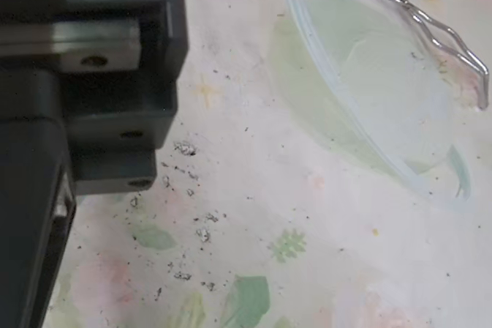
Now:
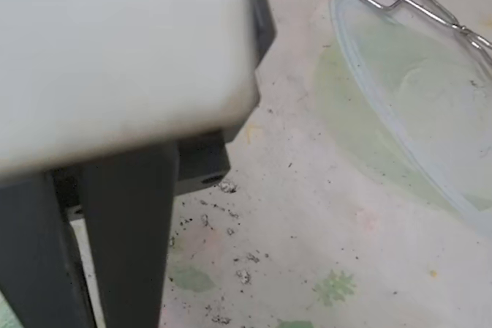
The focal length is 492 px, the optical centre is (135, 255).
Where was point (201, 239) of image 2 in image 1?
[162, 200]
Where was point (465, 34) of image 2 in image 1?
[407, 8]
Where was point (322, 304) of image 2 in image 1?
[275, 261]
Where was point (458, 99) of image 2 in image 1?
[400, 70]
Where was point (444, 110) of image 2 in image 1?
[387, 80]
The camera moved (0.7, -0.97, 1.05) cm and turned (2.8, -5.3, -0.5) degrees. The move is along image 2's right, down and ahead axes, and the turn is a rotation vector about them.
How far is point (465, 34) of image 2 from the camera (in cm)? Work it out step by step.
Match in image 1: (407, 8)
Lens distortion: small, but non-square pixels can throw off triangulation
Depth ≈ 49.3 cm
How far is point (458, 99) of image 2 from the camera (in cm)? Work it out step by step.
Match in image 1: (400, 70)
Lens distortion: small, but non-square pixels can throw off triangulation
Depth ≈ 45.7 cm
